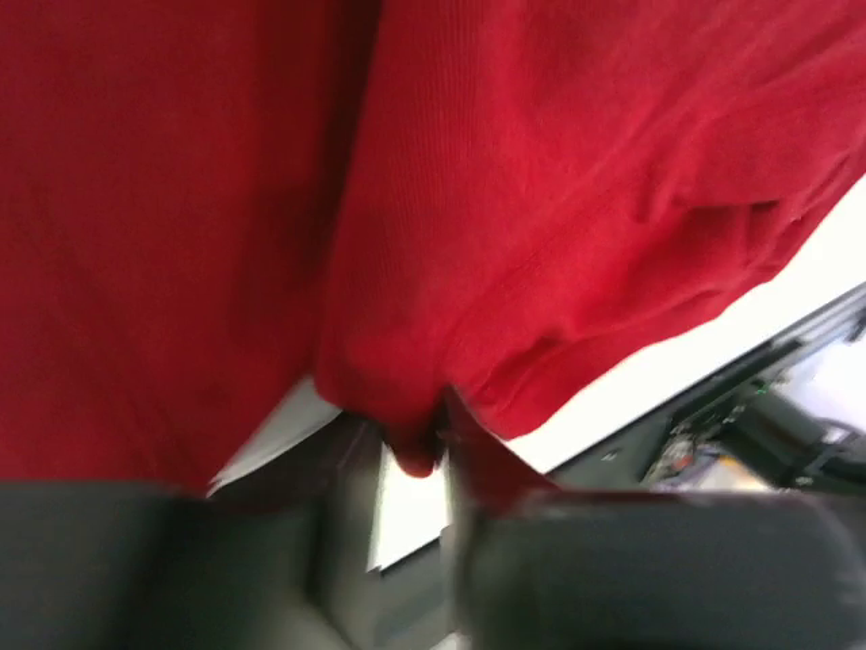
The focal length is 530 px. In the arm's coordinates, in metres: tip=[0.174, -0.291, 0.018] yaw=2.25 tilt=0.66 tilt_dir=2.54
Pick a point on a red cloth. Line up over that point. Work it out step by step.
Red cloth: pixel (413, 197)
Spot straight below the gripper: (412, 392)
Offset right in the picture ≈ -0.006 m
Offset up in the picture ≈ 0.066 m
Picture right, in the arm's axes = (cos(yaw), sin(yaw)) = (cos(2.25), sin(2.25)) = (-0.628, 0.778)
Picture up, in the arm's axes = (-sin(yaw), cos(yaw)) = (-0.778, -0.628)
Move = offset right × picture right + offset up × picture up = -0.006 × (-0.628, 0.778) + 0.066 × (-0.778, -0.628) = (-0.048, -0.046) m
Target = tip + move = (0.174, -0.291) + (-0.048, -0.046) = (0.126, -0.337) m
Distance to move = √((-0.048)² + (-0.046)²) = 0.066 m
Already lined up (within 0.02 m)? 0.066 ≥ 0.02, so no
